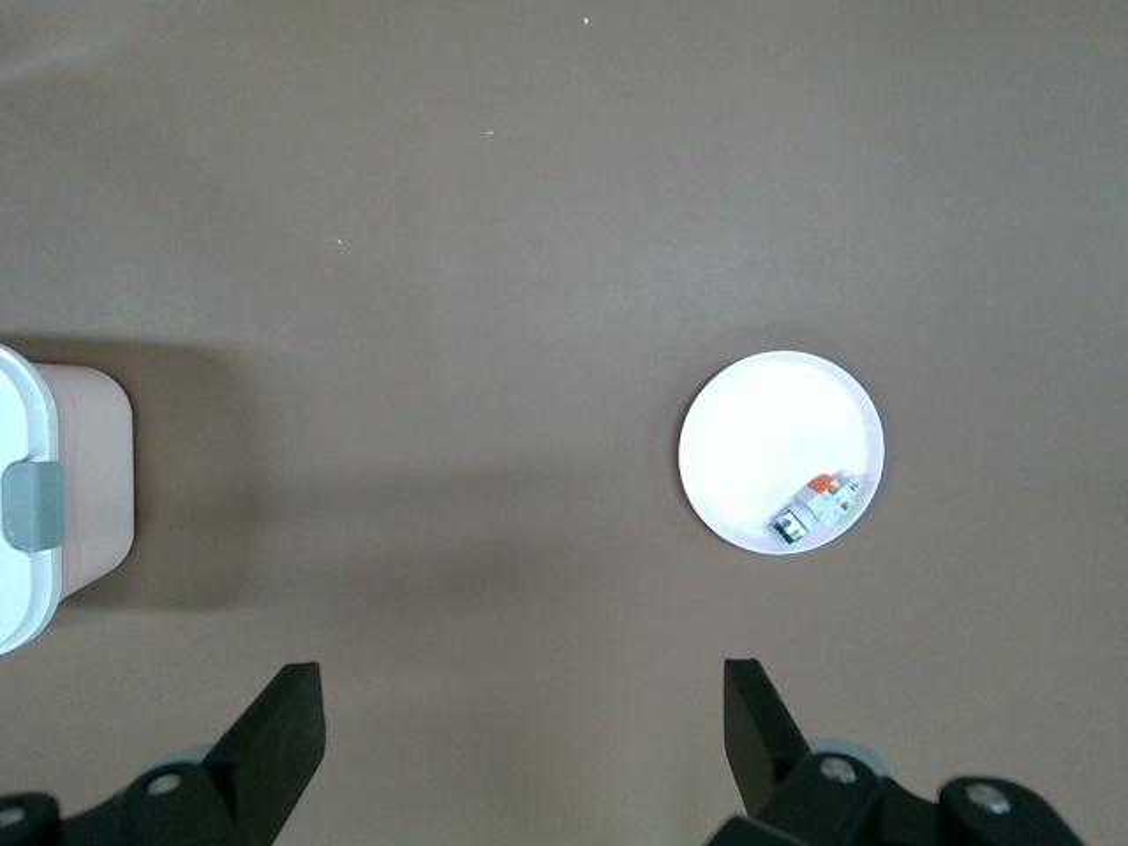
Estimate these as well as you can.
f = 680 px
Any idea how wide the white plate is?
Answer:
18.5 centimetres
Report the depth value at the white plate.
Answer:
62.3 centimetres
